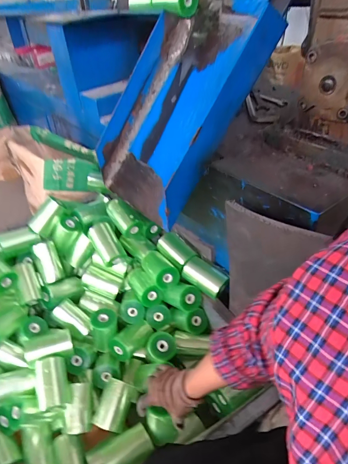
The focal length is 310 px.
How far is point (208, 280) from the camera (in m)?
0.766
